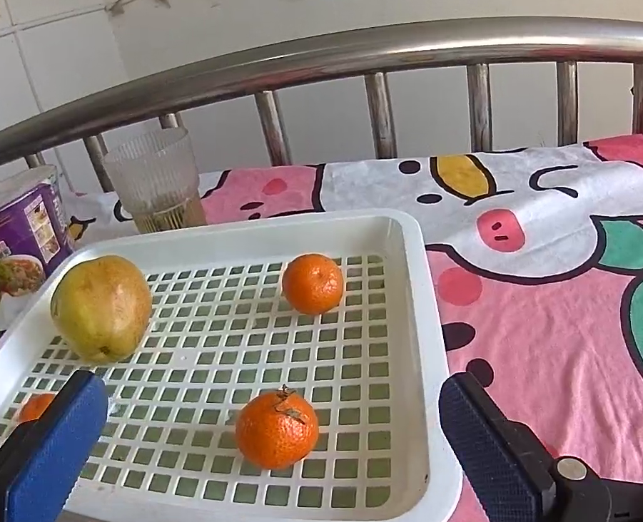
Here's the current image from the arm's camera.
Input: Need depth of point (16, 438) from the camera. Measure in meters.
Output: 0.071 m.
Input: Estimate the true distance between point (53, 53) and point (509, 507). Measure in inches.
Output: 60.6 in.
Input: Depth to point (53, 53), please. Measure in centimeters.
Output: 110.1 cm.
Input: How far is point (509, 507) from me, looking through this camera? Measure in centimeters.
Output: 7.4 cm.
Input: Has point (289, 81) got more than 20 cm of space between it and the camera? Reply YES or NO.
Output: YES.
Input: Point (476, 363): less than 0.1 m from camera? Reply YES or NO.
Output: NO.
